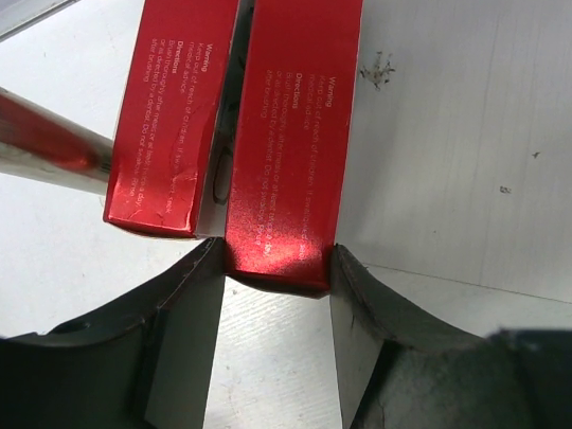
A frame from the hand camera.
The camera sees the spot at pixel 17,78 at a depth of 0.308 m.
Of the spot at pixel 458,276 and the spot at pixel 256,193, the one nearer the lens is the spot at pixel 256,193.
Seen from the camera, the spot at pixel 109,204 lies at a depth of 0.158 m.
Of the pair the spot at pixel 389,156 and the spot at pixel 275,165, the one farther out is the spot at pixel 389,156.
